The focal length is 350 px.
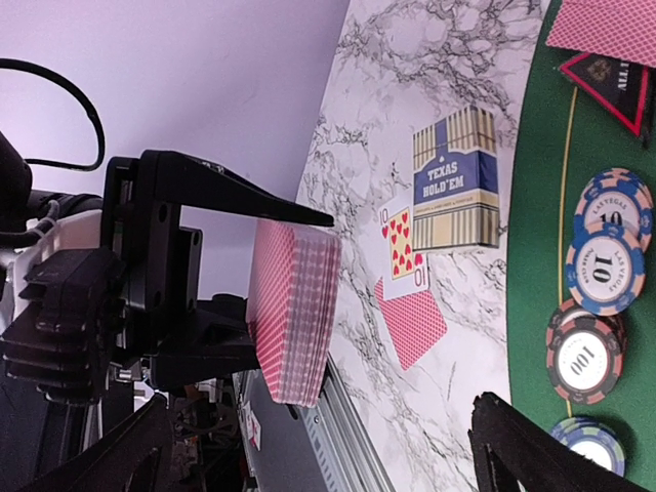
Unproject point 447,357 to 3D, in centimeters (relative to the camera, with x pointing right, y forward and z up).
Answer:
(8.8, 22.5, -7.8)

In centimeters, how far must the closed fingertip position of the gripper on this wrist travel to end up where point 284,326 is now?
3.4

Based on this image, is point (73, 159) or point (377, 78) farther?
point (73, 159)

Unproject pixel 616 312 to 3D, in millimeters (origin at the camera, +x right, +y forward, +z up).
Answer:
(123, 109, -28)

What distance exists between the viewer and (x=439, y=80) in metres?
0.256

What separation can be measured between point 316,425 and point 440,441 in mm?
232

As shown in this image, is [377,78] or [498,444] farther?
[377,78]

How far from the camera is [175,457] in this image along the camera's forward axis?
2540 millimetres

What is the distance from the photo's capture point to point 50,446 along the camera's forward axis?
3.088m

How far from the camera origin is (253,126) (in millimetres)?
539

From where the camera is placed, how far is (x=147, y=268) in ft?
0.451

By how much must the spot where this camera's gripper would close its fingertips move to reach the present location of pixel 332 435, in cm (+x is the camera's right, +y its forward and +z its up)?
(1.3, 27.1, -16.7)

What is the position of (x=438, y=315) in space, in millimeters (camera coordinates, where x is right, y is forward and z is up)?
(84, 240, -51)

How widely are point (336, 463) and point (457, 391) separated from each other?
217 millimetres

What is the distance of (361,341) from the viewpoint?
33.4 cm

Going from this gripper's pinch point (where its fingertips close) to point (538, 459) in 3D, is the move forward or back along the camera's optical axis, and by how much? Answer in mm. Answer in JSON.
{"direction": "back", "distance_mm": 36}

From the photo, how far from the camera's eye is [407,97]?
11.72 inches

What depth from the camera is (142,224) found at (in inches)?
5.32

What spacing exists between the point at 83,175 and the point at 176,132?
17.6 cm

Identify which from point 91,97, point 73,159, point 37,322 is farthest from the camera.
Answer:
point 73,159

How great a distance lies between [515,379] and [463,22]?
25.8 centimetres

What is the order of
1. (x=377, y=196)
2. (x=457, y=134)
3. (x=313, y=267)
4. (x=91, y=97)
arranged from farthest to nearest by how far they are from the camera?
(x=91, y=97), (x=377, y=196), (x=457, y=134), (x=313, y=267)

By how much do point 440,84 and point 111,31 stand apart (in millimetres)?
465

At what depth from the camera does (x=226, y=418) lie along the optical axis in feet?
8.304

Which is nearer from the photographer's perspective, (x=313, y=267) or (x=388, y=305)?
(x=313, y=267)

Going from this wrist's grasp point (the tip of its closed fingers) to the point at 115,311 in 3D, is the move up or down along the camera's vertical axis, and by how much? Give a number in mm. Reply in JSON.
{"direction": "up", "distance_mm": 29}

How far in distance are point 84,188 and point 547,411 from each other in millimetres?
645
